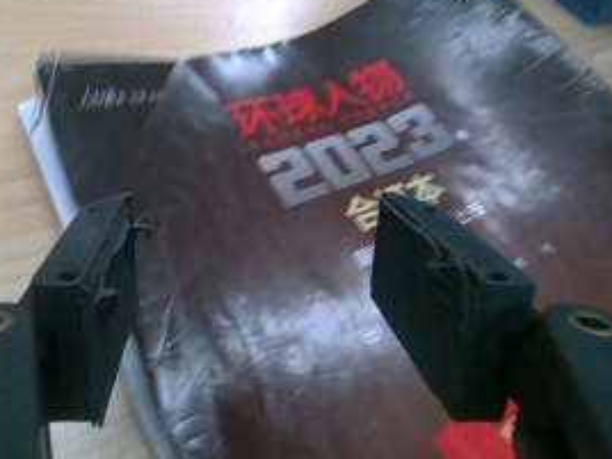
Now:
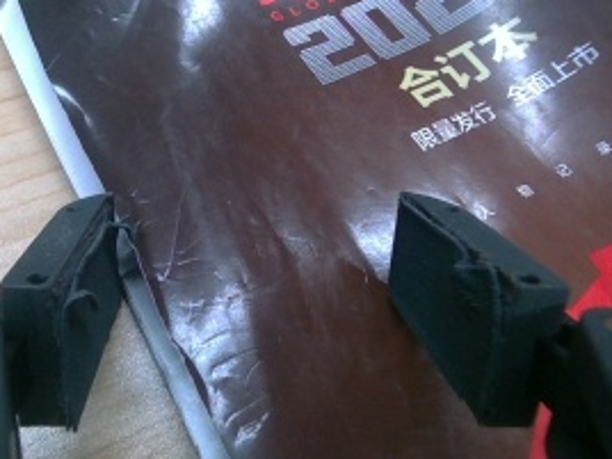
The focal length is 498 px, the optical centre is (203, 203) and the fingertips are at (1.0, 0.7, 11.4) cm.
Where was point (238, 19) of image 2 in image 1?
[223, 145]
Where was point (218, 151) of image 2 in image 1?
[200, 263]
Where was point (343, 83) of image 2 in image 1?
[303, 206]
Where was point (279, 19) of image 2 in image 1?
[256, 148]
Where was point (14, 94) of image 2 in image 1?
[40, 197]
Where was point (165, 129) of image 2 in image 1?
[161, 243]
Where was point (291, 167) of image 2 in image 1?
[257, 277]
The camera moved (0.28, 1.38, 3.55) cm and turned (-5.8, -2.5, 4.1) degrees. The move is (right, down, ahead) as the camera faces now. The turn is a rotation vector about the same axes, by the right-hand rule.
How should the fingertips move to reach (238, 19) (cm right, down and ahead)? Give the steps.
In image 1: (223, 145)
Lens distortion: small
Without the rotation = (223, 145) rotated by (5.8, 2.5, -4.1) degrees = (239, 91)
Parallax in y = 91 - 19 = 72 px
Pixels from centre = 91 - 203 = -112 px
Depth = (focal length * move down - pixels from centre * move ahead) / parallax = (498 * 1.38 - (-112) * 3.55) / 72 = (687.24 - (-397.6)) / 72 = 1084.84 / 72 = 15.1 cm
Right of the camera = (x - centre x) * depth / focal length = (238 - 203) * 15.1 / 498 = 1.1 cm
Down from the camera = (y - centre y) * depth / focal length = (19 - 203) * 15.1 / 498 = -5.6 cm
From the fingertips = (right, down, depth) - fingertips = (1.1, -5.6, 15.1) - (1.0, 0.7, 11.4) = (0.1, -6.3, 3.7) cm
Between the fingers? no
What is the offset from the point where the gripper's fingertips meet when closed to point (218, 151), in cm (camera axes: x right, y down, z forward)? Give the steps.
In image 1: (200, 263)
Lens distortion: small
Without the rotation = (200, 263) rotated by (5.8, 2.5, -4.1) degrees = (224, 212)
Parallax in y = 212 - 151 = 61 px
Pixels from centre = 212 - 203 = 9 px
Depth = (focal length * move down - pixels from centre * move ahead) / parallax = (498 * 1.38 - 9 * 3.55) / 61 = (687.24 - 31.95) / 61 = 655.29 / 61 = 10.7 cm
Right of the camera = (x - centre x) * depth / focal length = (218 - 203) * 10.7 / 498 = 0.3 cm
Down from the camera = (y - centre y) * depth / focal length = (151 - 203) * 10.7 / 498 = -1.1 cm
From the fingertips = (right, down, depth) - fingertips = (0.3, -1.1, 10.7) - (1.0, 0.7, 11.4) = (-0.7, -1.8, -0.7) cm
Between the fingers? no
